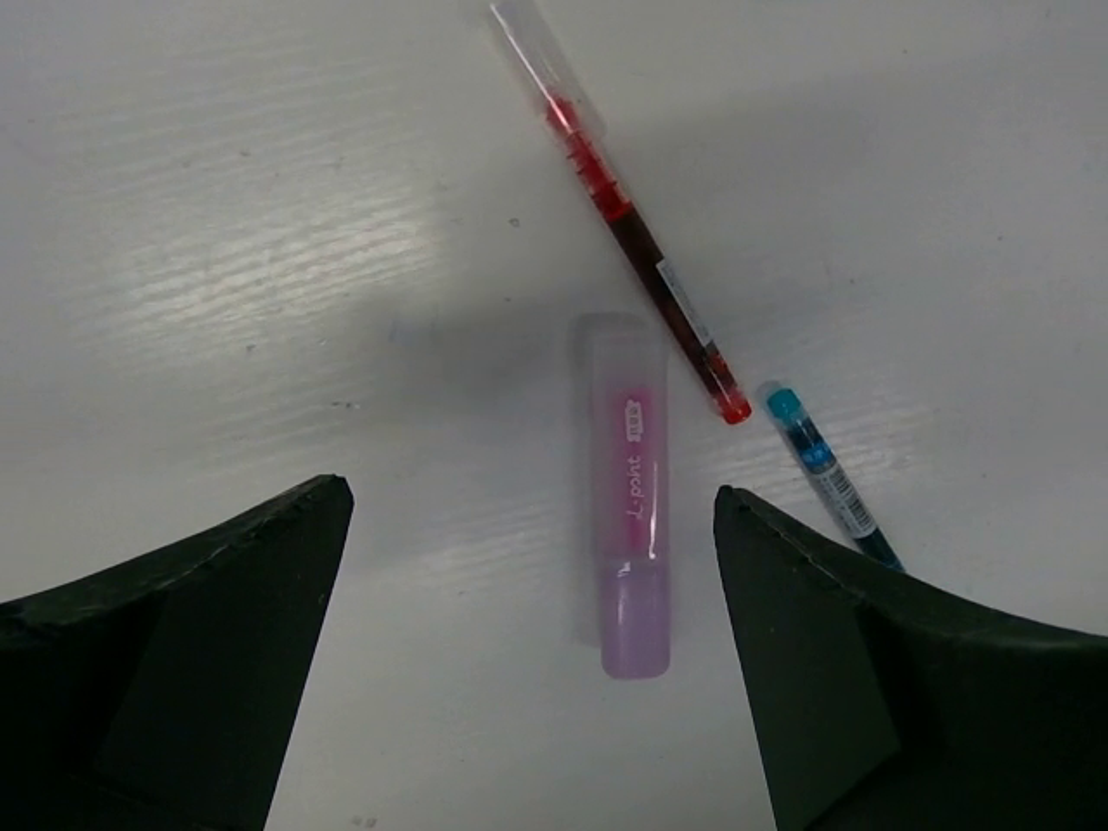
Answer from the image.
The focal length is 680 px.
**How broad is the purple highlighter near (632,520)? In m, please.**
0.025

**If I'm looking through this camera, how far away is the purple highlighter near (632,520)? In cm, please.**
22.5

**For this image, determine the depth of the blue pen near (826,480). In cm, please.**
22.9

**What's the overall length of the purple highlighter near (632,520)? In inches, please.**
5.0

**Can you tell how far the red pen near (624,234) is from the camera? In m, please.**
0.203

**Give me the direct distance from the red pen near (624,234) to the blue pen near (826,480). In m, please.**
0.107

